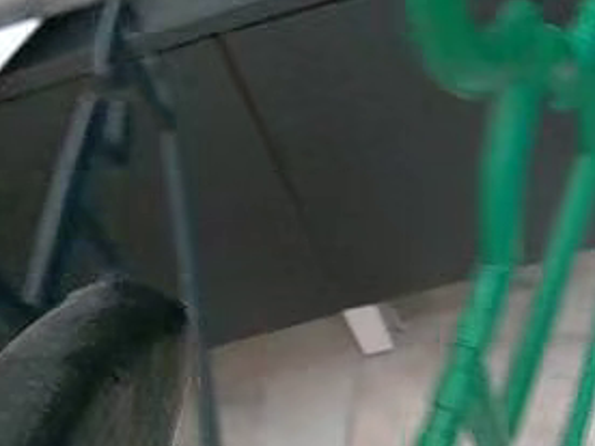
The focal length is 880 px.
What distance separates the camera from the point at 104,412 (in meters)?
0.08

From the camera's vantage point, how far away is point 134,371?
0.09 metres

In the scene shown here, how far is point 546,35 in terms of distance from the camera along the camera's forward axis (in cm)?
11.2

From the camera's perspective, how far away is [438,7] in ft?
0.28

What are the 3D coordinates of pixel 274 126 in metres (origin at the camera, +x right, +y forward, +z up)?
(-0.013, 0.618, 0.066)

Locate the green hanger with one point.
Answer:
(520, 296)

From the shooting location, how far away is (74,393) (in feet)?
0.24

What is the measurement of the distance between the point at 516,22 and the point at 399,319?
0.96 meters

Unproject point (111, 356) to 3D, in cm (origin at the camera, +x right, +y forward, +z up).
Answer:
(-1.7, 8.2, -1.2)

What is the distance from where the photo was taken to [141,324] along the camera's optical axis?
9.2 cm

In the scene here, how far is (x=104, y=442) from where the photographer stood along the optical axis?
77mm

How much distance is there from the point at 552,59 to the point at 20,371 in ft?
0.25

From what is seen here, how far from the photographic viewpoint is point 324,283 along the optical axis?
0.77 meters
